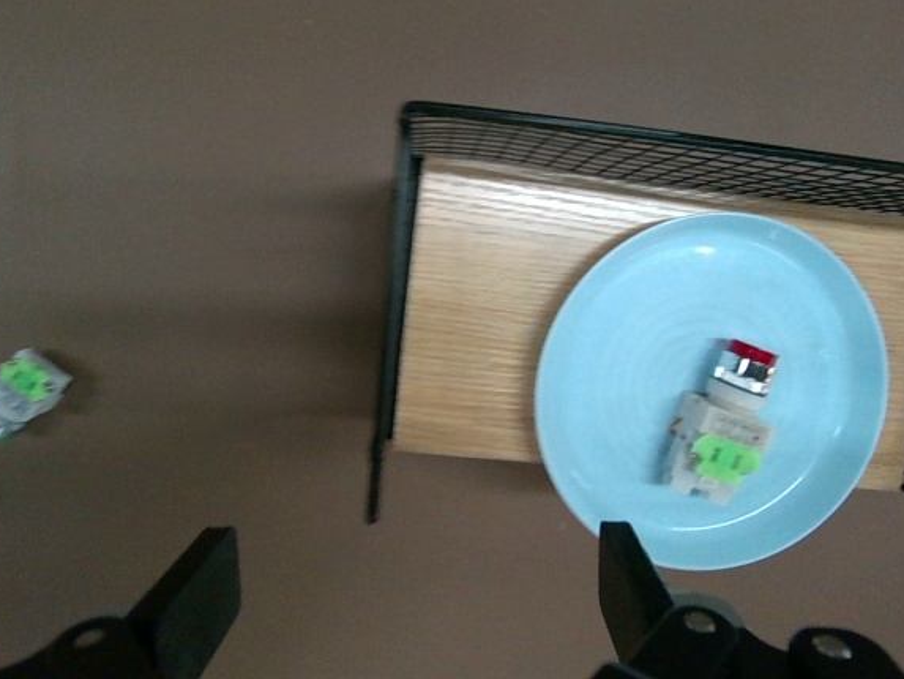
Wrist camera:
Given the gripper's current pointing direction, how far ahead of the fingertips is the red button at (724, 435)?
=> Estimated 14.5 centimeters.
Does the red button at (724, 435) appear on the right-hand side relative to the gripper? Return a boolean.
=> true
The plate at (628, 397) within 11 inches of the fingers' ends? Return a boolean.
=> true
